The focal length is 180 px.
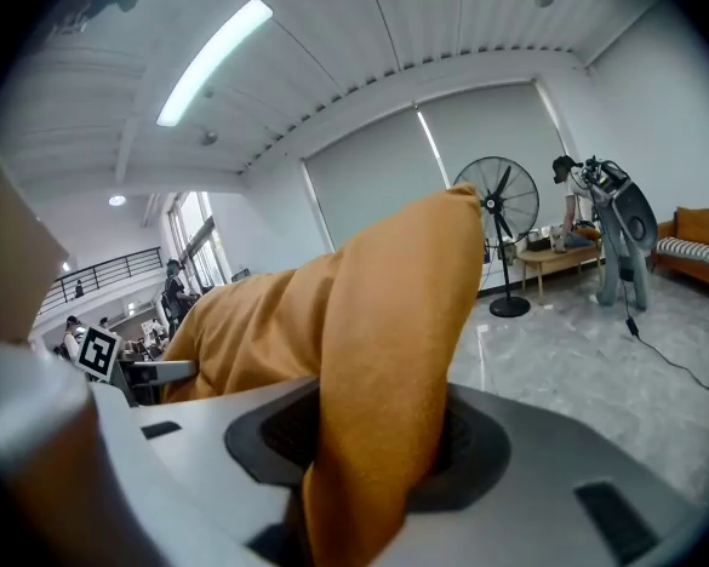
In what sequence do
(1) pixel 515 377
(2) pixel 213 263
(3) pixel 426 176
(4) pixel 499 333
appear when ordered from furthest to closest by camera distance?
(2) pixel 213 263, (3) pixel 426 176, (4) pixel 499 333, (1) pixel 515 377

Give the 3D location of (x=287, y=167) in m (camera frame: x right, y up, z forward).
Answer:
(-1.018, 1.739, 2.446)

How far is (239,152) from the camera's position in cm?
211.3

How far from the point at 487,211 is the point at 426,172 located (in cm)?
101.6

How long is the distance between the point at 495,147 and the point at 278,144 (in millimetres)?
2915

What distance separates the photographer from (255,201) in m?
2.808

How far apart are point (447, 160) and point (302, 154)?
2.030 metres

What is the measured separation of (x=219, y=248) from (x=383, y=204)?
406.3 centimetres

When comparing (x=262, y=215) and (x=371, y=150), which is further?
(x=262, y=215)

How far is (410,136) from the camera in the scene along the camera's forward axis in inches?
74.69

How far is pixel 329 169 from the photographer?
2.412 meters

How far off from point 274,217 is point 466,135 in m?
2.931

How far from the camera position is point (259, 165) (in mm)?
2522

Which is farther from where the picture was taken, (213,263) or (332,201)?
(213,263)

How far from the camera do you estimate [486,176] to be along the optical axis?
119.9 centimetres

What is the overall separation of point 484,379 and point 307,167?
128.94 inches

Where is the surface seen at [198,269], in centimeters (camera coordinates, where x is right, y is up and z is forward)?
(-470.8, 44.9, 463.7)

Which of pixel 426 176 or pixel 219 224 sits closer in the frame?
pixel 426 176

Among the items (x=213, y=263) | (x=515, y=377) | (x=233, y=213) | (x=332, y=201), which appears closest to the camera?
(x=515, y=377)

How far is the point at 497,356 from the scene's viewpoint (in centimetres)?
105.0

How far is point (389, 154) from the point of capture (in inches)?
81.27

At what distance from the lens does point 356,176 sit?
2.305 m

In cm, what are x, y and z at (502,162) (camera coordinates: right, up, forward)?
(115.9, 98.5, 104.9)
